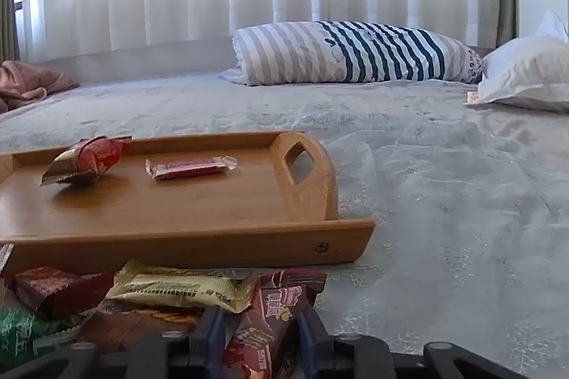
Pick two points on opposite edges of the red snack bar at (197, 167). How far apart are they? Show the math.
True span ≈ 8.7 cm
Edges: (146, 170), (236, 165)
Span in pixels = sqrt((236 - 146)^2 + (170 - 165)^2) = 90 px
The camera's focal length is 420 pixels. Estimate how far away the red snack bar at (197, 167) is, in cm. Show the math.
Depth = focal length * true span / span in pixels = 420 * 8.7 / 90 = 40.6 cm
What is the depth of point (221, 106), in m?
0.827
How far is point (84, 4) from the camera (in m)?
1.531
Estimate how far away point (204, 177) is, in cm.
36.9
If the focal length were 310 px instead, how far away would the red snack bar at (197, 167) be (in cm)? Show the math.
Depth = focal length * true span / span in pixels = 310 * 8.7 / 90 = 30.0 cm
